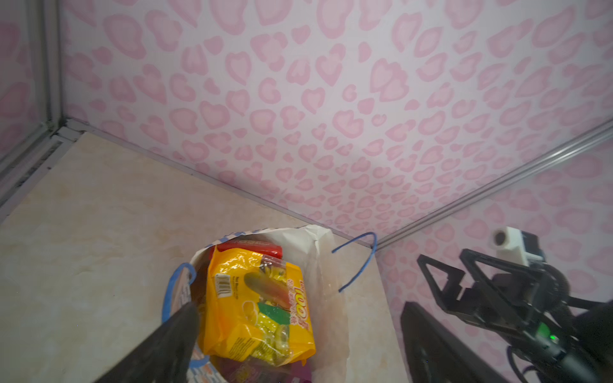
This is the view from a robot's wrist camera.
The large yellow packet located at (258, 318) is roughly 158 millimetres across.
